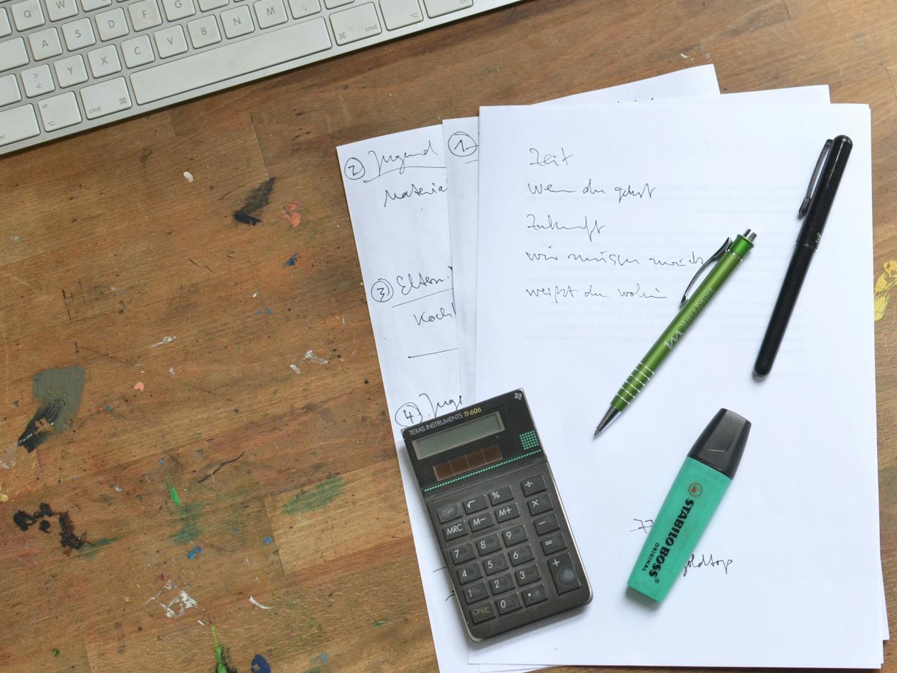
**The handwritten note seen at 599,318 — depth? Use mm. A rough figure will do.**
513

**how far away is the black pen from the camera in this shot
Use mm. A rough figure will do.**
503

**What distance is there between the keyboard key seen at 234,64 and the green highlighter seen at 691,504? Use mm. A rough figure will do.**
337

